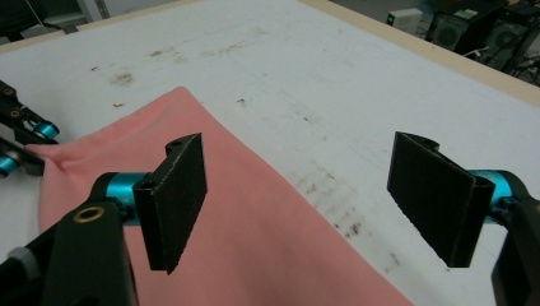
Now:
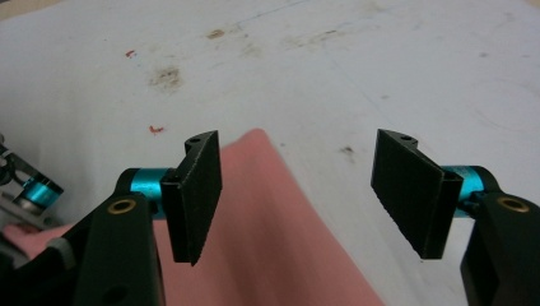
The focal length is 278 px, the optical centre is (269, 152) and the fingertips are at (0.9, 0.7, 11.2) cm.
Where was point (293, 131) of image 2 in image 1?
[209, 96]
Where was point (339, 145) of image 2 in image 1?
[236, 99]
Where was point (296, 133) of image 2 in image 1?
[210, 96]
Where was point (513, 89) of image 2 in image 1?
[339, 64]
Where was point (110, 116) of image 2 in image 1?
[83, 102]
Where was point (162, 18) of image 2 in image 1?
[116, 48]
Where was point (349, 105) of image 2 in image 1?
[243, 80]
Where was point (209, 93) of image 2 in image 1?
[153, 84]
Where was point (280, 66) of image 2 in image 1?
[200, 66]
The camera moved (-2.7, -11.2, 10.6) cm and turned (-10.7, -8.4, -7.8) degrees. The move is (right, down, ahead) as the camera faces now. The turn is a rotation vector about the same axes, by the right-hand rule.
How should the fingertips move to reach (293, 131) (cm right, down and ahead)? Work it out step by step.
Match in image 1: (209, 96)
Lens distortion: small
Corrected for the turn = (209, 96) rotated by (10.7, 8.4, 7.8) degrees = (260, 36)
Shift in y = 36 - 131 = -95 px
Pixels from centre = 36 - 152 = -116 px
Depth = (focal length · move down - pixels from centre · move ahead) / shift = (278 · (-11.2) - (-116) · 10.6) / (-95) = (-3113.6 - (-1229.6)) / (-95) = -1884 / (-95) = 19.8 cm
Right of the camera = (x - centre x) · depth / focal length = (293 - 269) · 19.8 / 278 = 1.7 cm
Down from the camera = (y - centre y) · depth / focal length = (131 - 152) · 19.8 / 278 = -1.5 cm
From the fingertips = (right, down, depth) - fingertips = (1.7, -1.5, 19.8) - (0.9, 0.7, 11.2) = (0.8, -2.2, 8.6) cm
Between the fingers? no
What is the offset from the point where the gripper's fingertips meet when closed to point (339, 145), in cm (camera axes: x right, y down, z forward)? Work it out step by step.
Match in image 1: (236, 99)
Lens distortion: small
Corrected for the turn = (236, 99) rotated by (10.7, 8.4, 7.8) degrees = (288, 42)
Shift in y = 42 - 145 = -103 px
Pixels from centre = 42 - 152 = -110 px
Depth = (focal length · move down - pixels from centre · move ahead) / shift = (278 · (-11.2) - (-110) · 10.6) / (-103) = (-3113.6 - (-1166)) / (-103) = -1947.6 / (-103) = 18.9 cm
Right of the camera = (x - centre x) · depth / focal length = (339 - 269) · 18.9 / 278 = 4.8 cm
Down from the camera = (y - centre y) · depth / focal length = (145 - 152) · 18.9 / 278 = -0.5 cm
From the fingertips = (right, down, depth) - fingertips = (4.8, -0.5, 18.9) - (0.9, 0.7, 11.2) = (3.9, -1.2, 7.7) cm
Between the fingers? no
